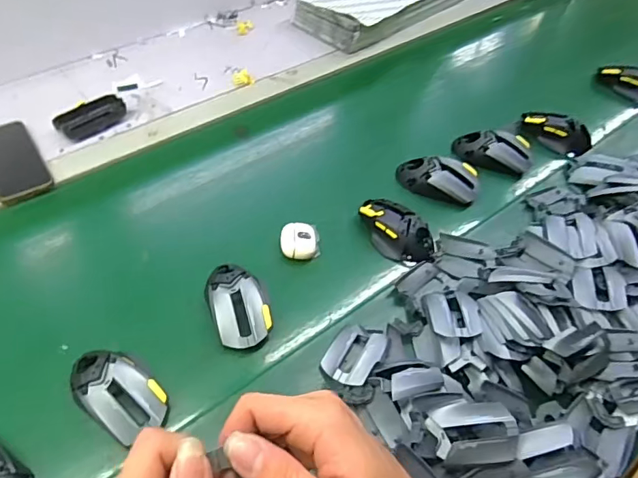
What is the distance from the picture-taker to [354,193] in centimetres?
75.7

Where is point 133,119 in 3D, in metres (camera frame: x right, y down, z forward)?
(-0.296, -0.190, 0.739)

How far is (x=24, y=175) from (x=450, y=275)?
0.596 metres

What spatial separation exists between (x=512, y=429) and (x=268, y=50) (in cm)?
76.0

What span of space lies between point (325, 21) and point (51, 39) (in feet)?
1.863

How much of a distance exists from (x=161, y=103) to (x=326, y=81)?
0.970ft

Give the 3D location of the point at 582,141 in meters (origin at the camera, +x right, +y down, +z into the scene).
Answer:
(0.426, -0.158, 0.841)

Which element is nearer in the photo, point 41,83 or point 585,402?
point 585,402

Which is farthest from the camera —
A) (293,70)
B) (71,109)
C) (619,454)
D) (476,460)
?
(293,70)

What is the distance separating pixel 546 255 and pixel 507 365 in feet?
0.584

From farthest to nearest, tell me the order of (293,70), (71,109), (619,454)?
(293,70)
(71,109)
(619,454)

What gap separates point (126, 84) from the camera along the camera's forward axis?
80.5 centimetres

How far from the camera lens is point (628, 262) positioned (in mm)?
634

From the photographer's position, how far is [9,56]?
36.51 inches

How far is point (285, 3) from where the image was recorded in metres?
1.035

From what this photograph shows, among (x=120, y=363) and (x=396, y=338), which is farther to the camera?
(x=396, y=338)

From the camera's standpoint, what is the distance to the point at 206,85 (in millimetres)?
824

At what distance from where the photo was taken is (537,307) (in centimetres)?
55.8

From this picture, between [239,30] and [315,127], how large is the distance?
12.05 inches

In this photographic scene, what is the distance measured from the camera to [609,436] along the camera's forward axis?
51.8cm

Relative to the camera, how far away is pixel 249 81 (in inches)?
33.20

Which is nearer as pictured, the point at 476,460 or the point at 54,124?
the point at 476,460

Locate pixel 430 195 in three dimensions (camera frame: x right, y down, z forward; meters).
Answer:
(0.163, -0.063, 0.736)
